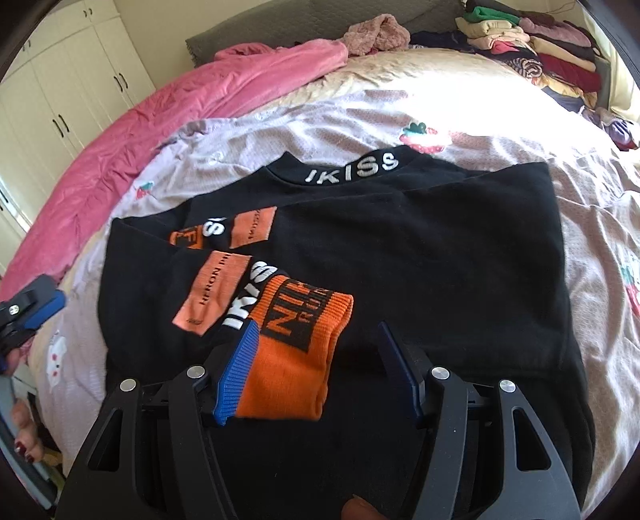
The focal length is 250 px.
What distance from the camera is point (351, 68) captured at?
729 millimetres

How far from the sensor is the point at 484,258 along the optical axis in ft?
0.435

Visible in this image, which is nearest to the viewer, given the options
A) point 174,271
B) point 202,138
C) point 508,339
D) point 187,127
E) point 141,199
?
point 508,339

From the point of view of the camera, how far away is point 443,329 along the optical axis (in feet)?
0.399

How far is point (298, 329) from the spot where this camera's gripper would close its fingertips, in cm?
1.2

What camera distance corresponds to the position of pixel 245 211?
9.33 inches

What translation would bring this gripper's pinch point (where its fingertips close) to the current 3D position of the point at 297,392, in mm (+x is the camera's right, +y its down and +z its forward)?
(-12, 31, -13)

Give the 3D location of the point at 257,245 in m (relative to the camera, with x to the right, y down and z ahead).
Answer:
(-0.049, -0.015, 0.195)

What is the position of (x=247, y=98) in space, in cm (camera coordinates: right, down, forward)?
(-21.4, -50.0, 60.2)

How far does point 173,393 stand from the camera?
6.2 cm

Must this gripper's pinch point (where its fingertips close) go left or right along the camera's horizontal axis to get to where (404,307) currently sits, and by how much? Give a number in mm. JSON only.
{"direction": "right", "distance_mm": 49}

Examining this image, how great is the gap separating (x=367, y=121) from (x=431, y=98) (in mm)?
155

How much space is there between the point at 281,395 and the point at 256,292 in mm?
65

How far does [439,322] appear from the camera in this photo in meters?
0.125

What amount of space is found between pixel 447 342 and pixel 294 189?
194 millimetres

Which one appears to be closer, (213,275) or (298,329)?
(298,329)

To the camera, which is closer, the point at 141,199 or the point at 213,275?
the point at 213,275

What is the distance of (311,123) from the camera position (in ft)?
1.048

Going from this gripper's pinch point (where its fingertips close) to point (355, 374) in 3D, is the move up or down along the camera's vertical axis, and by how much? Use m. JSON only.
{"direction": "down", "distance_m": 0.025}

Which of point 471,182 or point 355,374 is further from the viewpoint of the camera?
point 471,182

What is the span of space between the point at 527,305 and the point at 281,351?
0.492 feet

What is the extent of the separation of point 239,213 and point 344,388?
0.191 m

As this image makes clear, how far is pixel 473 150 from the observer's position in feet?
0.678

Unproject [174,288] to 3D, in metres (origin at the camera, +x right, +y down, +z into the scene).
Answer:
(-0.118, 0.021, 0.177)

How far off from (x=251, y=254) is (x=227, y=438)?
139mm

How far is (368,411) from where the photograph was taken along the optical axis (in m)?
0.112

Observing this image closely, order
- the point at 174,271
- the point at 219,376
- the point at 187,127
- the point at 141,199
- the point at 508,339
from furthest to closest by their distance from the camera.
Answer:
the point at 187,127, the point at 141,199, the point at 174,271, the point at 508,339, the point at 219,376
